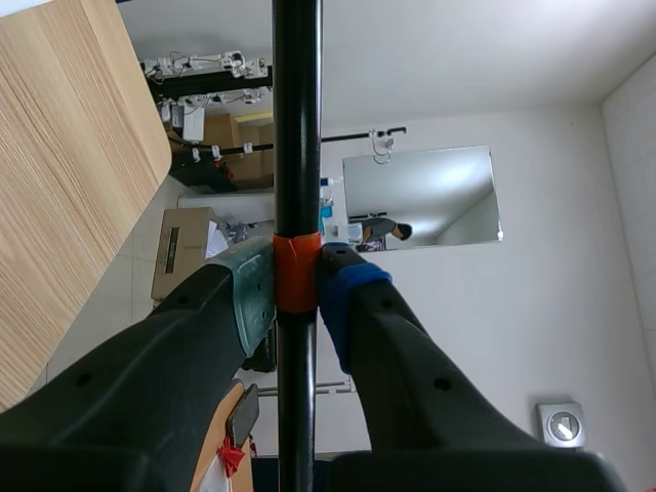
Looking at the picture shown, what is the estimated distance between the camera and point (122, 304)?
1609mm

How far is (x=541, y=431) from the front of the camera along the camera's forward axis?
2325 mm

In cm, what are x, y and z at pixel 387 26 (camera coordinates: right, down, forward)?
(22.6, -92.3, 168.7)

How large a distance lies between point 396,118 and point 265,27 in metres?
1.102

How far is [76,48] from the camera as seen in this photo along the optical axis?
40.3cm

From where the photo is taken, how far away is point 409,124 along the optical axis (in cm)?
255.0

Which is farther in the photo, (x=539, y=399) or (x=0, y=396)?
(x=539, y=399)

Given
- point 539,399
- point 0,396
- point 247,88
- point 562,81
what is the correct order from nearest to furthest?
point 0,396, point 247,88, point 562,81, point 539,399

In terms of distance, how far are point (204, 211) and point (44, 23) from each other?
1.743 meters

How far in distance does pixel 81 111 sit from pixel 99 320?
1.283m

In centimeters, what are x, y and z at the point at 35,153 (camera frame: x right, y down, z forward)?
(-25.9, -7.8, 34.2)

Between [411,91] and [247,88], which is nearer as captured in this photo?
[247,88]

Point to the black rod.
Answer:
[295, 123]

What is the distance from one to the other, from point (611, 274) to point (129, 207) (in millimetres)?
2663

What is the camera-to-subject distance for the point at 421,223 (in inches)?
100.54

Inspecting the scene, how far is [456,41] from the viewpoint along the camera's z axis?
1798 mm

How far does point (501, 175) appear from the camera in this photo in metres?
2.469

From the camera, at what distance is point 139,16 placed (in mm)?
1571
